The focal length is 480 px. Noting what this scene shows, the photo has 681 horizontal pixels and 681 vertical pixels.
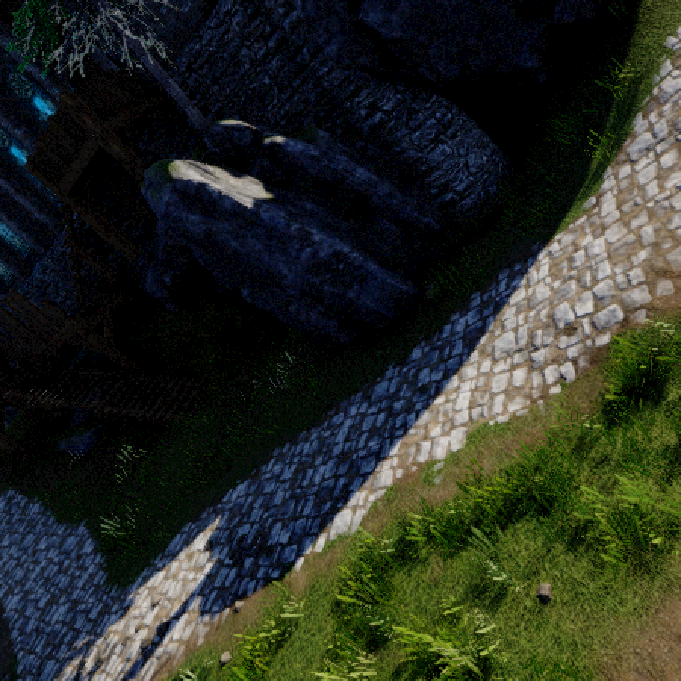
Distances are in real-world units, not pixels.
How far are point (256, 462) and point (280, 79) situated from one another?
9.69 meters

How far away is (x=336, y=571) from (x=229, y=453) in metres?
5.60

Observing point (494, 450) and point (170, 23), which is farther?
point (170, 23)

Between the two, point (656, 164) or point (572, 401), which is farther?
point (656, 164)

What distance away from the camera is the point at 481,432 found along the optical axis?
7.32 m

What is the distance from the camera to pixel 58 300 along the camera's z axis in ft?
73.5

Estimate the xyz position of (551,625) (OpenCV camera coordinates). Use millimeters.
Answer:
(2023, 2709, 5068)

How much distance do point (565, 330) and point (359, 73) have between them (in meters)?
7.66

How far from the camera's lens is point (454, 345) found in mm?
9171

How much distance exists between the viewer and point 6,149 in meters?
17.7

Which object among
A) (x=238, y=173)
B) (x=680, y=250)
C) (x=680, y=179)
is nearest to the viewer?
(x=680, y=250)

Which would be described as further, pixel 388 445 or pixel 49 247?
pixel 49 247

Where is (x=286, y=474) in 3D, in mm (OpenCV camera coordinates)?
(-1124, 2687, 10260)

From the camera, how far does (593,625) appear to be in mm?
4823

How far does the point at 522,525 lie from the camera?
234 inches

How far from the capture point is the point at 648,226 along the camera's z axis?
22.7ft

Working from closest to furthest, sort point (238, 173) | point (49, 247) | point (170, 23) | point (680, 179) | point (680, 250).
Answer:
1. point (680, 250)
2. point (680, 179)
3. point (238, 173)
4. point (170, 23)
5. point (49, 247)

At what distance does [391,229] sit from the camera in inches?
467

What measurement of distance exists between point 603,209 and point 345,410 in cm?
604

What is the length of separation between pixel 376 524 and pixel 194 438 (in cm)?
850

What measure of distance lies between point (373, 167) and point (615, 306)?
6804 millimetres

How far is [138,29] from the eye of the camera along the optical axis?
12.9m

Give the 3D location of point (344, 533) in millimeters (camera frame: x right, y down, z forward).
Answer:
(41, 2953, 7921)
